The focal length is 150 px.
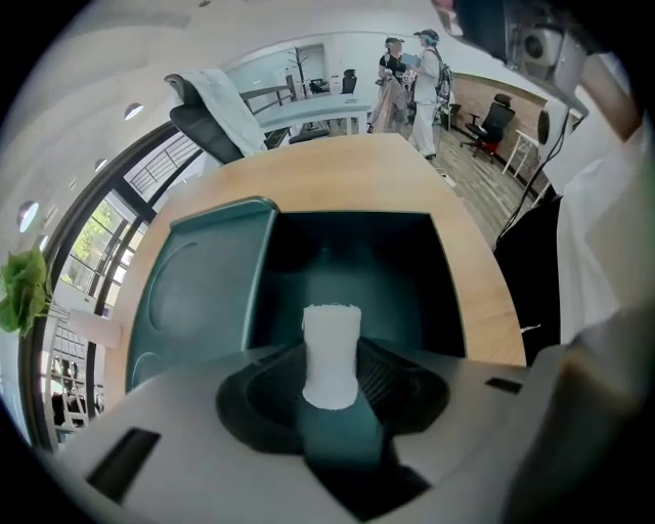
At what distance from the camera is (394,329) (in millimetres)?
134

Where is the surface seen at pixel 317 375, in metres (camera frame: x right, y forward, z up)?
(-0.007, 0.091, -0.076)

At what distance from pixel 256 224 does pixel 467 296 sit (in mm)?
213

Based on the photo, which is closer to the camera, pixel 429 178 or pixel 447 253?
pixel 447 253

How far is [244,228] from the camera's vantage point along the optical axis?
11.9 cm

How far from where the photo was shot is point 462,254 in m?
0.148

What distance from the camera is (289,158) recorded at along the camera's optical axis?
0.325 metres

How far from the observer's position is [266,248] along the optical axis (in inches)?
4.27

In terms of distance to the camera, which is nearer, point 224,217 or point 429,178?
point 224,217

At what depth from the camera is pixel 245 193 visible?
0.273 metres

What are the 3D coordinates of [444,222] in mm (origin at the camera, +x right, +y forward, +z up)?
(154, 173, 53)

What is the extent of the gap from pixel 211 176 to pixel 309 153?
12.85 inches

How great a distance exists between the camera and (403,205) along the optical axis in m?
0.197

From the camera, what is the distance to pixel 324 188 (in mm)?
238

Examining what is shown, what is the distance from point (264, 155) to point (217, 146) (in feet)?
0.793

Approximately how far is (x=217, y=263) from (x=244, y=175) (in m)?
0.327

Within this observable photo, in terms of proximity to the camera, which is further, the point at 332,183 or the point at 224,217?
the point at 332,183

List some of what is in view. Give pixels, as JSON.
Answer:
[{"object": "small white cylinder", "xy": [331, 348]}, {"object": "dark green box", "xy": [358, 260]}]
